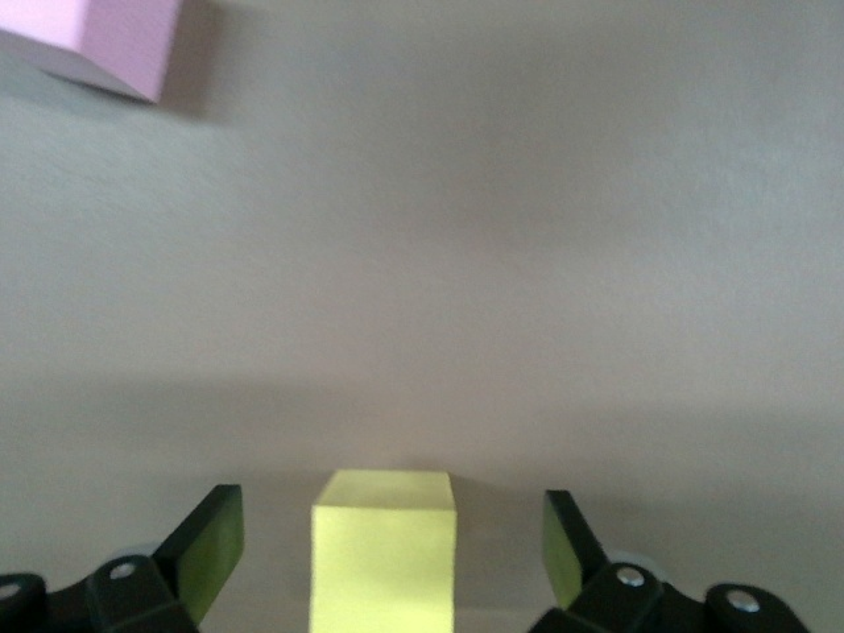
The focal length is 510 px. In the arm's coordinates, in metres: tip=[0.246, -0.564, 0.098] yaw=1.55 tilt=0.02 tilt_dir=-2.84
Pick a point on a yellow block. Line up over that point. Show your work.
Yellow block: pixel (383, 546)
Going straight down, the gripper lands at: (408, 425)
Error right in the image: about -0.008 m
Error up in the image: about -0.034 m
Image right, in the arm's axes = (cos(yaw), sin(yaw)) = (cos(1.55), sin(1.55)) = (0.021, 1.000)
Image up, in the arm's axes = (-sin(yaw), cos(yaw)) = (-1.000, 0.021)
Move = error right * image right + error up * image up = -0.008 * (0.021, 1.000) + (-0.034) * (-1.000, 0.021) = (0.034, -0.009) m
Target = tip + move = (0.246, -0.564) + (0.034, -0.009) = (0.280, -0.573) m
Length of the move = sqrt(0.034^2 + (-0.009)^2) = 0.035 m
Lined up before the move (within 0.02 m)? 0.035 >= 0.02, so no
